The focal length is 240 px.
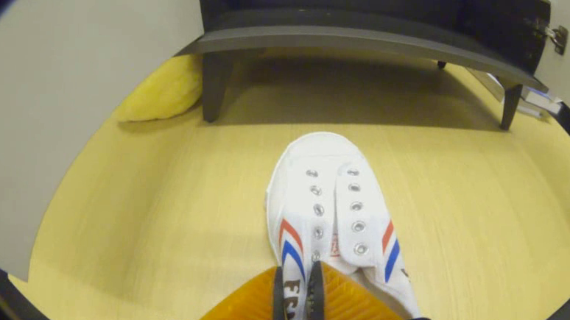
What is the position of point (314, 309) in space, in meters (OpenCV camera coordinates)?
(0.012, 0.078, 0.087)

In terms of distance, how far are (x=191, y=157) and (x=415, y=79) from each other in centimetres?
40.1

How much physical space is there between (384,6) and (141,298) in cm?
60.9

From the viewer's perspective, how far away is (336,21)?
0.754 feet

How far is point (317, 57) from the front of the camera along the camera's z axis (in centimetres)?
43.0

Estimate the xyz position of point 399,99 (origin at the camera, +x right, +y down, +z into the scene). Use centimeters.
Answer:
(17.4, -10.6, 31.9)

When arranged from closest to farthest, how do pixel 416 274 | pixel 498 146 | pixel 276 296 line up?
pixel 276 296, pixel 416 274, pixel 498 146

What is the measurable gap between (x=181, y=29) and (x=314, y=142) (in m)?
0.17

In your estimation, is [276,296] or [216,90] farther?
[216,90]

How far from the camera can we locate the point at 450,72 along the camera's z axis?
0.40 m

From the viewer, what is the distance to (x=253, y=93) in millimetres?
345

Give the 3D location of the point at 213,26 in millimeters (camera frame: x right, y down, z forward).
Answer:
(-88, -180, 230)

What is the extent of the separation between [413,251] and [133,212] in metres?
0.28

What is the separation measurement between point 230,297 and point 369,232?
0.326 ft

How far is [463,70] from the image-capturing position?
420 millimetres

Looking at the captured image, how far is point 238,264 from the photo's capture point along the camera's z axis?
17.6 centimetres

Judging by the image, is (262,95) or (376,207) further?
(262,95)

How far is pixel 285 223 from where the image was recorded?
0.499 ft

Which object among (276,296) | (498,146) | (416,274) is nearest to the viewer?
(276,296)

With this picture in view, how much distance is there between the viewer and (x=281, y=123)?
292 mm

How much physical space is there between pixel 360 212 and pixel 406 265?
7.4cm

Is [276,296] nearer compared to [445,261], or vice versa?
[276,296]

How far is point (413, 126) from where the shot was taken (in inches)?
10.78
